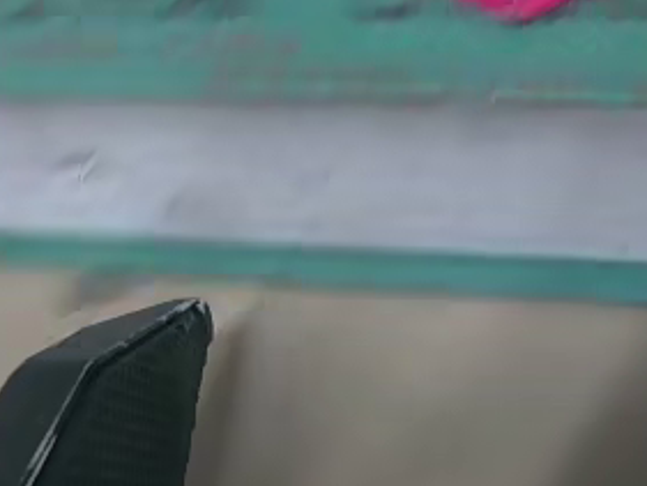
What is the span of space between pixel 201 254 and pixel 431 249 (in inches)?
1.21

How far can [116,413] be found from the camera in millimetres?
76

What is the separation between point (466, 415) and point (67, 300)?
0.056m

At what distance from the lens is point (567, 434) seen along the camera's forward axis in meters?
0.094

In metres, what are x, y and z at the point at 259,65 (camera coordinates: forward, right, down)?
(0.097, -0.007, -0.019)

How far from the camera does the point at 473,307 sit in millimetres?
107

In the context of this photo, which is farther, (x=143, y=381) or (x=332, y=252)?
(x=332, y=252)

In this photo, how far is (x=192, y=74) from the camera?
0.099 m

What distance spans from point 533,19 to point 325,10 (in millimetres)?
24

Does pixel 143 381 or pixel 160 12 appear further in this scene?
pixel 160 12

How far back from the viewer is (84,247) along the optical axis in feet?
0.419

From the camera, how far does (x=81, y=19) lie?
0.111 metres

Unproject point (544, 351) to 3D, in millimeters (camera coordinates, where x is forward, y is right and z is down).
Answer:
(101, 25, 12)

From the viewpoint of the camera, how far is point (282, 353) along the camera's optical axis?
0.110 metres

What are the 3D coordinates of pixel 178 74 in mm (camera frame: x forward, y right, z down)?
(100, -15, -18)

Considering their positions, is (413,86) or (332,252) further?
(332,252)

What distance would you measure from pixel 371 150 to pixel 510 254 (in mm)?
24

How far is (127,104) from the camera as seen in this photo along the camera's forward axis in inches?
3.99

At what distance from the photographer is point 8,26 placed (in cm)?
11.4

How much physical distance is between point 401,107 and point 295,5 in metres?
0.023

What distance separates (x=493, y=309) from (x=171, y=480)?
0.137 feet
